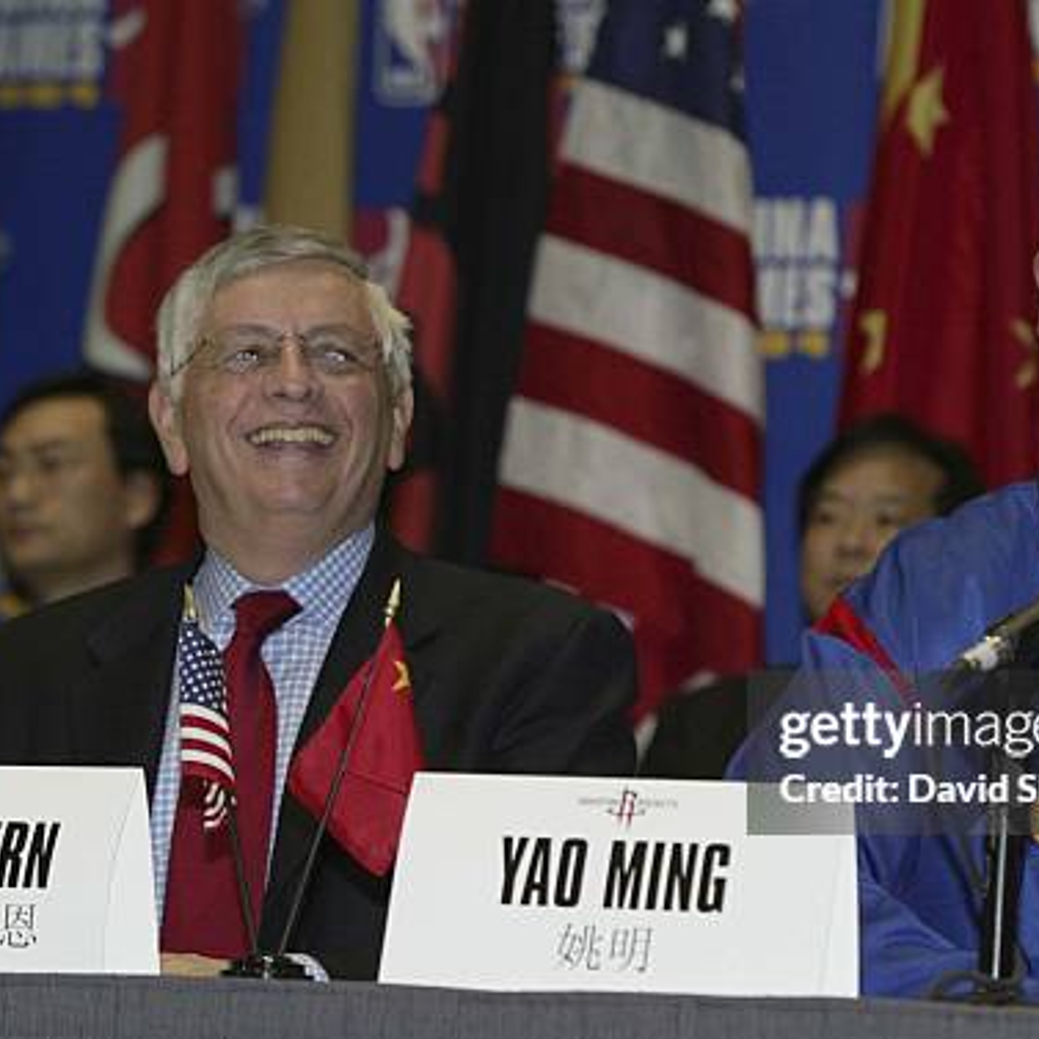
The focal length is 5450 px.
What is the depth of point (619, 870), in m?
4.434
